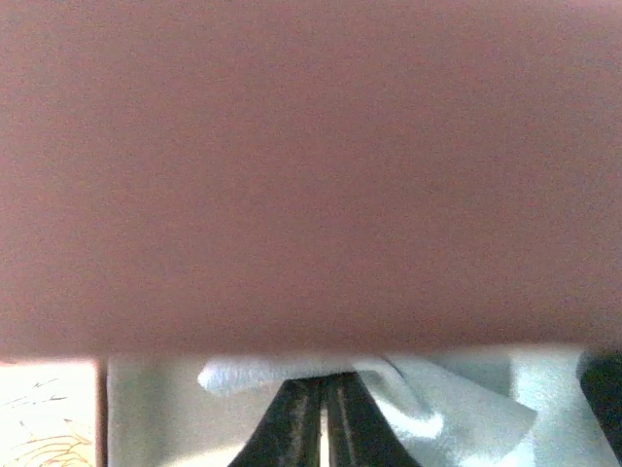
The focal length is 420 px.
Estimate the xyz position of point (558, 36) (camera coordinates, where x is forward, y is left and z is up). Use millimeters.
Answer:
(97, -58, 46)

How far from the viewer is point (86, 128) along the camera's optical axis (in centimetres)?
8.9

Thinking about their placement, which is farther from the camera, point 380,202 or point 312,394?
point 380,202

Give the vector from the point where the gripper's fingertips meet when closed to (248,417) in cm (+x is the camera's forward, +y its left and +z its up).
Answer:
(0.1, 1.7, -0.8)

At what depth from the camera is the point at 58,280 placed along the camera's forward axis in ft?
0.285

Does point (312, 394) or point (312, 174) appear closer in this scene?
point (312, 394)

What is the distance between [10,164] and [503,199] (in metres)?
0.109

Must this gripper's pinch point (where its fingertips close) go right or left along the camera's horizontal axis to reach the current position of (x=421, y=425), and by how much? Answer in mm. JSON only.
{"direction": "right", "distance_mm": 24}

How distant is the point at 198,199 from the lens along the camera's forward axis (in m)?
0.092

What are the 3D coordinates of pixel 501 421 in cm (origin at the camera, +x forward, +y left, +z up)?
(10.5, -4.8, -4.8)

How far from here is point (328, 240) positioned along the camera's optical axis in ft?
0.315

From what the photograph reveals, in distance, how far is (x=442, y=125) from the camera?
0.098m

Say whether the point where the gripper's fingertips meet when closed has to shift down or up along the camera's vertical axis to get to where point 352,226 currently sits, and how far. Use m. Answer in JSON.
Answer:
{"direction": "up", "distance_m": 0.036}

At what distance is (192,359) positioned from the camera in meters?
0.094

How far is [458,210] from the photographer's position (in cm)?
9.9

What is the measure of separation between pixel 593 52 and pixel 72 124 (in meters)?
0.120

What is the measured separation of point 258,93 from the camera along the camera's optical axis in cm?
9.3

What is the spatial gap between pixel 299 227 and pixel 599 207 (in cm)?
7.2

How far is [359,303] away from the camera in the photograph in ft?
0.312

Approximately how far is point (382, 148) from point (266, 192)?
2.9 cm

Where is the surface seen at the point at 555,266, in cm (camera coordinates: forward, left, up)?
(10.0, -5.9, -0.8)

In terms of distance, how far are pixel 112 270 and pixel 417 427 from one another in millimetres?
80

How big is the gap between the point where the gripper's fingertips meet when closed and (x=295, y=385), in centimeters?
1.8

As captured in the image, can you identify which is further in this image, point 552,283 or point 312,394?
point 552,283

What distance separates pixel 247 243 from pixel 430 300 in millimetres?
44
